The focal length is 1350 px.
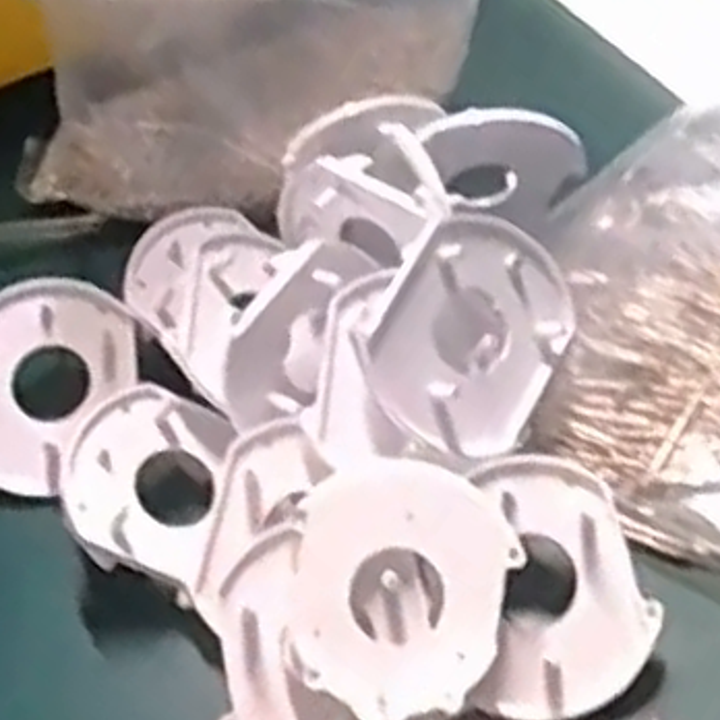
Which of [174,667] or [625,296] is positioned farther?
[625,296]

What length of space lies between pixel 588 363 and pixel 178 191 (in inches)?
6.82

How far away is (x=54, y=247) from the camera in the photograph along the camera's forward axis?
20.66 inches

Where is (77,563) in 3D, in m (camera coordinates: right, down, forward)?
(-0.087, 0.063, 0.428)

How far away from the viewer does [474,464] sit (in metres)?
0.394

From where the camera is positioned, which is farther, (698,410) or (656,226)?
(656,226)

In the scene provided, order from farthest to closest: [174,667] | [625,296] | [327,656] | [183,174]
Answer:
[183,174], [625,296], [174,667], [327,656]

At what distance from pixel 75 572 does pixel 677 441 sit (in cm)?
19.0

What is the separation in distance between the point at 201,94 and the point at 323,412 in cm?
18.1

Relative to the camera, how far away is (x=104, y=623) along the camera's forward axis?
0.421 meters

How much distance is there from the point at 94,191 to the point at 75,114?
0.034 meters

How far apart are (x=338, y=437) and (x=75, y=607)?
0.099 m

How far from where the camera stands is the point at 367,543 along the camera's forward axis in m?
0.379

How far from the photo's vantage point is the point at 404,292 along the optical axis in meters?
0.398

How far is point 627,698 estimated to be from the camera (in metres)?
0.377

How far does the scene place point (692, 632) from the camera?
1.277ft

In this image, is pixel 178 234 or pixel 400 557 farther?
pixel 178 234

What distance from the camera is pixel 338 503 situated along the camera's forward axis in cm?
38.0

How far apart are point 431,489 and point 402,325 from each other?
0.049 m

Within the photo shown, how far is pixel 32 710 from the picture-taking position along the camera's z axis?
1.360 feet

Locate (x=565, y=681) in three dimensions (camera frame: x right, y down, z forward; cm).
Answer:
(5.6, 8.7, 37.6)

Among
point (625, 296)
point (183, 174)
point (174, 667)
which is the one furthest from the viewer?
point (183, 174)

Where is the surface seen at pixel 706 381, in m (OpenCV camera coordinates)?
(0.111, 0.007, 0.434)
